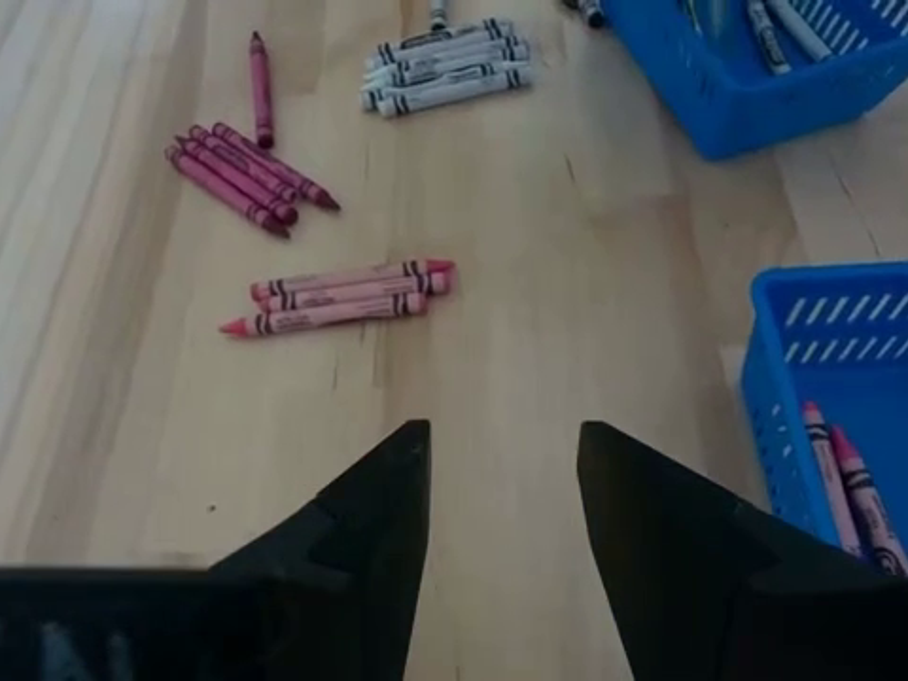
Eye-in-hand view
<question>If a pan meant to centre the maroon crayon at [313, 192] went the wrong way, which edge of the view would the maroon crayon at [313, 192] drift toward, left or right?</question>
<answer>left</answer>
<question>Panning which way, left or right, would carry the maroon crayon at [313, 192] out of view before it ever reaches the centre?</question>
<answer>right</answer>
